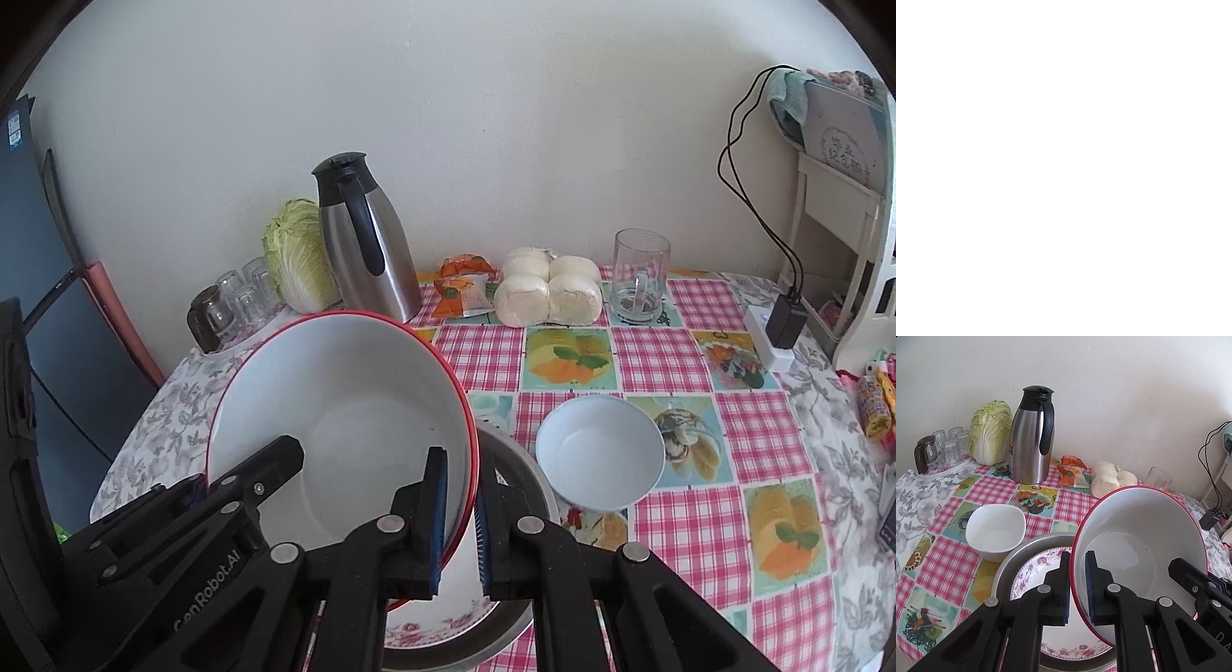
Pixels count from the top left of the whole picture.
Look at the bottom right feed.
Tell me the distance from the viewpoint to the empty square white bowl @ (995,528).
0.341 m
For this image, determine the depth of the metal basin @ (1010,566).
0.232 m
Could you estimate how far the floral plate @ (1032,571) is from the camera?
0.245 m
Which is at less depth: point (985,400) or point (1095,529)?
point (1095,529)
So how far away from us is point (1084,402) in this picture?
0.505 m
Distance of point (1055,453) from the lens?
0.643 m
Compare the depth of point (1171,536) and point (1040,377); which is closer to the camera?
point (1171,536)
